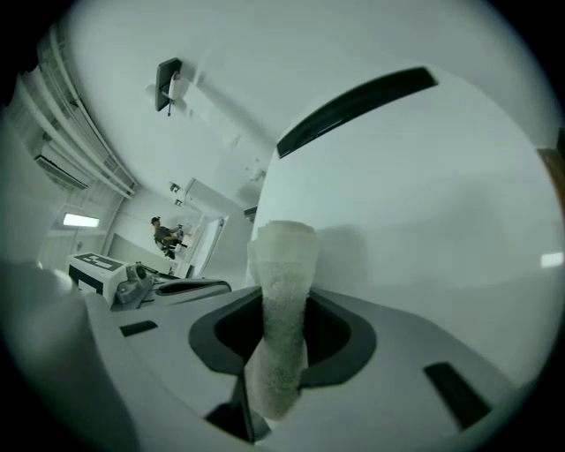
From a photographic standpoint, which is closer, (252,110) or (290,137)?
(290,137)

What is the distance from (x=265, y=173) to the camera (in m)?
0.842

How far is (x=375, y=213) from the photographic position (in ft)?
0.318

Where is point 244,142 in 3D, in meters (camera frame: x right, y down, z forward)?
(-0.212, -0.437, 0.636)

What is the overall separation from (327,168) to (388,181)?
0.253 feet

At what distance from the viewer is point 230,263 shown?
0.848m

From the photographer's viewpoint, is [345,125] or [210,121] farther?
[210,121]

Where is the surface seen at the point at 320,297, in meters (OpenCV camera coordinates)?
(0.025, 0.050, 0.083)

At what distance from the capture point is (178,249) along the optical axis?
4.045ft

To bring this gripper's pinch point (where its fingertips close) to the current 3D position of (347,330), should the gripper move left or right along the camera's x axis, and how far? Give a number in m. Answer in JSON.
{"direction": "right", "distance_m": 0.037}

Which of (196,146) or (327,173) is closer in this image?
(327,173)

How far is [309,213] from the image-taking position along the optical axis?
6.08 inches

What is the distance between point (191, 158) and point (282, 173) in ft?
3.614

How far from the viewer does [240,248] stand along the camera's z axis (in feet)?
2.978

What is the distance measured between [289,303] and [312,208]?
0.343 feet

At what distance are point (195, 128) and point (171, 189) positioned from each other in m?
1.579

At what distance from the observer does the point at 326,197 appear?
0.465 ft

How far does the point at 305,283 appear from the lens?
0.279 ft

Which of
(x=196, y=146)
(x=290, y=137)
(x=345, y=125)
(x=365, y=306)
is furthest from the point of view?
(x=196, y=146)

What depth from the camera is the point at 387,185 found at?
0.093 meters

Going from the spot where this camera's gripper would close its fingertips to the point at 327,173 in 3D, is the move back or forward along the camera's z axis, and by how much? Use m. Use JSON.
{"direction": "forward", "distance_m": 0.045}

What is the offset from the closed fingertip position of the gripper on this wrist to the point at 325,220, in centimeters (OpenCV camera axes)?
(4.9, -5.7, 2.8)

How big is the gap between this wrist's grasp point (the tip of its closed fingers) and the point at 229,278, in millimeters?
885

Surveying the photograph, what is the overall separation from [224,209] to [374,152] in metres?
0.891

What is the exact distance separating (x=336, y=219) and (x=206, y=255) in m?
0.865

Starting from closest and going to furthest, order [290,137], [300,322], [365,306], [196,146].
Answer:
[365,306]
[300,322]
[290,137]
[196,146]

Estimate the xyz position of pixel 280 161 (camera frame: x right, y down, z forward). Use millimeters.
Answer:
(-9, -129, 258)
